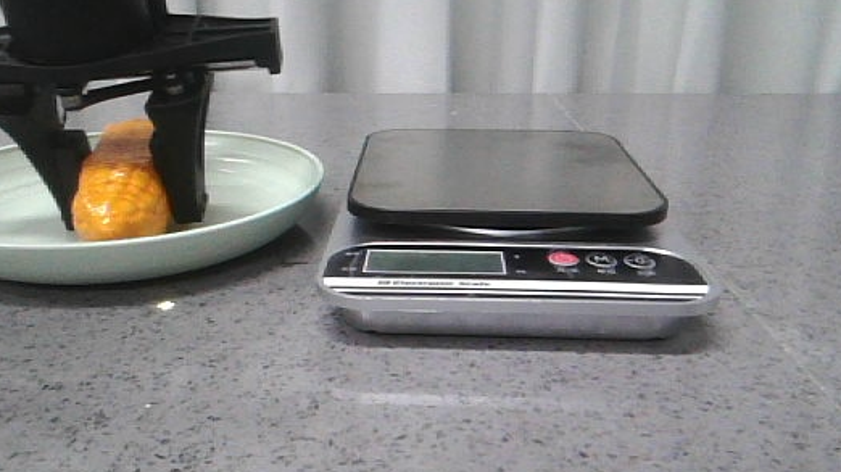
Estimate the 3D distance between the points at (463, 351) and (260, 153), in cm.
23.0
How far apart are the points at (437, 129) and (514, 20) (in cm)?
14.4
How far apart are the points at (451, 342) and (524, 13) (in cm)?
58.8
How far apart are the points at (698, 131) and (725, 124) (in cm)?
9.6
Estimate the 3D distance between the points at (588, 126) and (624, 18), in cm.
10.9
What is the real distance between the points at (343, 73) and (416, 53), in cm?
10.7
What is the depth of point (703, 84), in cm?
75.7
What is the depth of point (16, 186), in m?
0.44
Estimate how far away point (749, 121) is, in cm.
83.8
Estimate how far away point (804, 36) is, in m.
0.79
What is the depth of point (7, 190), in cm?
43.7
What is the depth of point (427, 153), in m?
0.77
